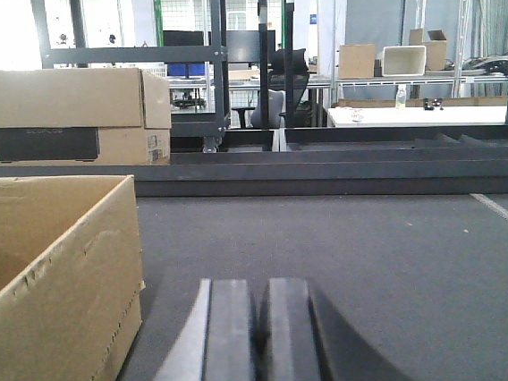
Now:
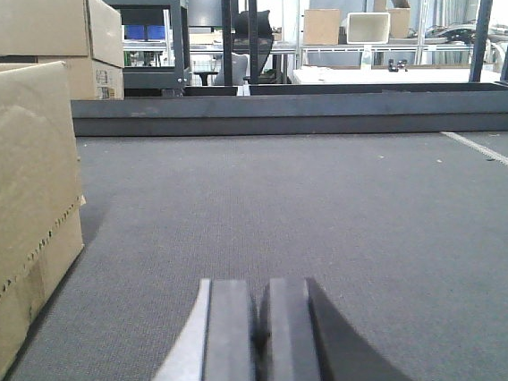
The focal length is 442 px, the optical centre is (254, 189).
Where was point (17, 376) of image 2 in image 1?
out of view
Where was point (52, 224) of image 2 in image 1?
[121, 316]
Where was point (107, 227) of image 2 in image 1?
[161, 302]
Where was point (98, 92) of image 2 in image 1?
[149, 156]
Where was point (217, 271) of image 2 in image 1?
hidden
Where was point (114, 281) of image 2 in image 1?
hidden
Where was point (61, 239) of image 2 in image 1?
[126, 324]
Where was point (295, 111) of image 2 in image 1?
[328, 174]
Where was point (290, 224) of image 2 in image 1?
hidden
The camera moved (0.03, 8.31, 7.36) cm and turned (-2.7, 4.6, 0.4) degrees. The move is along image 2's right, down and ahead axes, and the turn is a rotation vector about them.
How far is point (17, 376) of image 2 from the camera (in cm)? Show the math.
In image 1: out of view, so can't triangulate
Estimated depth: about 31.7 cm
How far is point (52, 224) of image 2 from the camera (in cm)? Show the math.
In image 1: (121, 316)
Lens distortion: small
Without the rotation = (121, 316) rotated by (2.7, -4.6, -0.4) degrees = (84, 298)
Parallax in y = 298 - 224 = 74 px
Pixels from centre = 298 - 189 = 109 px
Depth = (focal length * move down - pixels from centre * move ahead) / parallax = (442 * 8.31 - 109 * 7.36) / 74 = (3673.02 - 802.24) / 74 = 2870.78 / 74 = 38.8 cm
